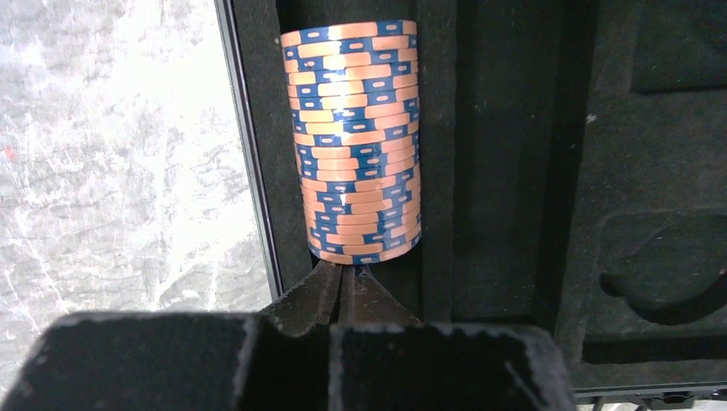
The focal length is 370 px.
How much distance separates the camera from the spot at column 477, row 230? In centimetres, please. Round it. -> approximately 15 centimetres
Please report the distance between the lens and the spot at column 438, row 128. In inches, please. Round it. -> approximately 5 inches
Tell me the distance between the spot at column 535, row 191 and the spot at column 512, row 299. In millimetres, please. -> approximately 49 millimetres
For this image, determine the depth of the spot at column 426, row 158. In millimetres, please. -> approximately 119 millimetres
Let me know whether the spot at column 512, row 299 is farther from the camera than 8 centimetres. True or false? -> true
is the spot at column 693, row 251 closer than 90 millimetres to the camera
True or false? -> false
